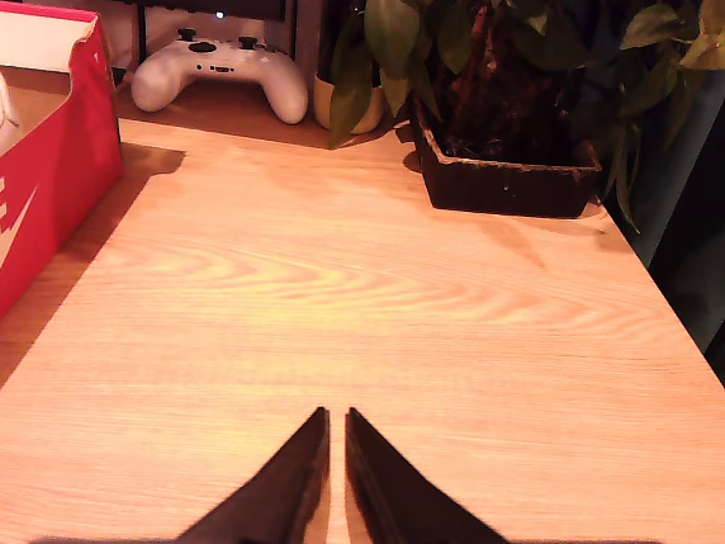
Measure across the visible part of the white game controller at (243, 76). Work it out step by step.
True size ≈ 14.6 cm
Endpoints: (139, 67), (303, 82)
Size in pixels = √((303 - 139)² + (82 - 67)²) = 165 px
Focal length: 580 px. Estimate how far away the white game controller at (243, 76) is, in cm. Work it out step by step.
Distance from the camera = focal length × true size / size in pixels = 580 × 14.6 / 165 = 51.3 cm
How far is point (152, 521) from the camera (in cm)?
22.7
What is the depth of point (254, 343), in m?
0.308
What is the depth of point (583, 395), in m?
0.297
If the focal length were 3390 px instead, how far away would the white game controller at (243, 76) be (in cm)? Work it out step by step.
Distance from the camera = focal length × true size / size in pixels = 3390 × 14.6 / 165 = 300.0 cm
